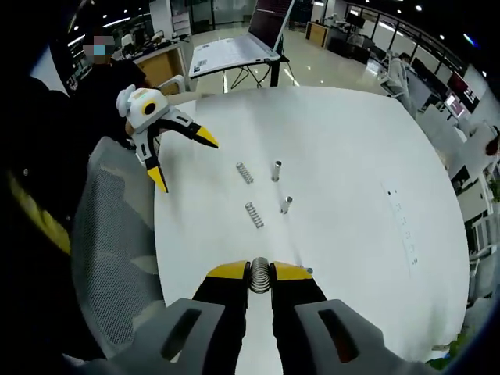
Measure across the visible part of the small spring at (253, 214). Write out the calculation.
Real size ≈ 5.4 cm
Edges: (247, 203), (261, 227)
Apparent size = √((261 - 247)² + (227 - 203)²) = 28 px
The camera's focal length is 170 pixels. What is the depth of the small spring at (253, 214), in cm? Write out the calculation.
Depth = focal length · real size / apparent size = 170 · 5.4 / 28 = 32.8 cm
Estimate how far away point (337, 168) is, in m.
0.371
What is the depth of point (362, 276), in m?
0.260
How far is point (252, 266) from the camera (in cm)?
11.9
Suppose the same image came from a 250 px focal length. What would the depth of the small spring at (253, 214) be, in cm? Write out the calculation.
Depth = focal length · real size / apparent size = 250 · 5.4 / 28 = 48.2 cm
